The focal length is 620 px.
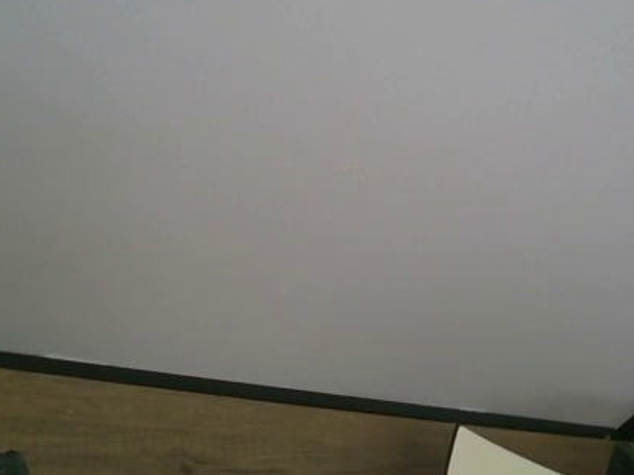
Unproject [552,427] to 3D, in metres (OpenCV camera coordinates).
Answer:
(0.360, 0.289, 0.925)

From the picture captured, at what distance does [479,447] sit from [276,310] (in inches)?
9.99

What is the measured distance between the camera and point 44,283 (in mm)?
559

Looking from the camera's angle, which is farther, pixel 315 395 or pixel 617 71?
pixel 315 395

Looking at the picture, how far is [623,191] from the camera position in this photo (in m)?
0.657

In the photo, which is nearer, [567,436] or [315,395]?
[315,395]

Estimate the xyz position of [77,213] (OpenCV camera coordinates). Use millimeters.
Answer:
(-203, -20, 522)

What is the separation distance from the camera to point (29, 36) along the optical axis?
428mm

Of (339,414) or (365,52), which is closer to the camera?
(365,52)

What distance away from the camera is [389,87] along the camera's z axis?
1.699 feet

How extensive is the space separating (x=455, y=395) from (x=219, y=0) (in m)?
0.598

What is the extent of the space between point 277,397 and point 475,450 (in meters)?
0.230

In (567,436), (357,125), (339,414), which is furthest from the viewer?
(567,436)

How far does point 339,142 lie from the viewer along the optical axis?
1.771ft

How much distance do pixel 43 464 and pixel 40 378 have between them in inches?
3.61

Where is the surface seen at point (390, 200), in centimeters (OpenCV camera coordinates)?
(7.0, -3.5, 59.2)

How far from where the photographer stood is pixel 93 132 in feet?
1.581

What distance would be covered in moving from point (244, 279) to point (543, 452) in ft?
1.681

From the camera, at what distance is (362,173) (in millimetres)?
566

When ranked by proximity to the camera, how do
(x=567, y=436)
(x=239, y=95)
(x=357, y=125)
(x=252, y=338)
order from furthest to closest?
(x=567, y=436) → (x=252, y=338) → (x=357, y=125) → (x=239, y=95)

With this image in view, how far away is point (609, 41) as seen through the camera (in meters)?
0.539

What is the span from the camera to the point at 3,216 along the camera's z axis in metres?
0.508

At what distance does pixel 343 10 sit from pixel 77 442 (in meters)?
0.431
